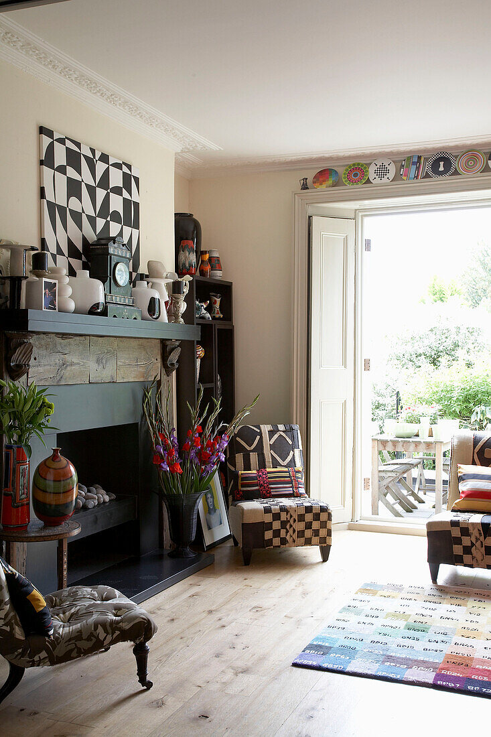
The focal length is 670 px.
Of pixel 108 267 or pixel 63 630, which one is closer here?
pixel 63 630

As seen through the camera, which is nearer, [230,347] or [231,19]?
[231,19]

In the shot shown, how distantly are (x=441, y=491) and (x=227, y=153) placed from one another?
9.99 feet

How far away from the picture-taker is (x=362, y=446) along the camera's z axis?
5246mm

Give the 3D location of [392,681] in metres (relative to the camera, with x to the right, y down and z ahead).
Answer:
(0.58, 1.22, 2.64)

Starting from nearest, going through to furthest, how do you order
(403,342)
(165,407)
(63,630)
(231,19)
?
(63,630) < (231,19) < (165,407) < (403,342)

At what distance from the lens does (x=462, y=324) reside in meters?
6.36

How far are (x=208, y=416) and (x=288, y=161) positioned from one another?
6.61 feet

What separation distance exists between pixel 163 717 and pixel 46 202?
7.94ft

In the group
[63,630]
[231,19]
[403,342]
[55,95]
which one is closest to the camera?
[63,630]

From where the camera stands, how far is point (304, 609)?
3.46m

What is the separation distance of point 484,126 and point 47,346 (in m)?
3.08

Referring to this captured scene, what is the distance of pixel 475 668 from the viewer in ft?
8.95

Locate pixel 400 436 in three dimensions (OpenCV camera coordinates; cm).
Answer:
(123, 54, 537)

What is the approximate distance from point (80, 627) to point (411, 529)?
3.16 meters

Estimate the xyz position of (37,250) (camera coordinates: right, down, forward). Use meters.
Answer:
(-0.98, -0.56, 3.19)

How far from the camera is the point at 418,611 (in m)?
3.40

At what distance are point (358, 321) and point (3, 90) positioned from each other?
3017mm

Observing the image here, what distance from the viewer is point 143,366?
416cm

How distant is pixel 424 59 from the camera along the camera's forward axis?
3318mm

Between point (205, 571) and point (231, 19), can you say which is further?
point (205, 571)

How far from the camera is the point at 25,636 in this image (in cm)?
231

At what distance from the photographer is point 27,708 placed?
2461 mm
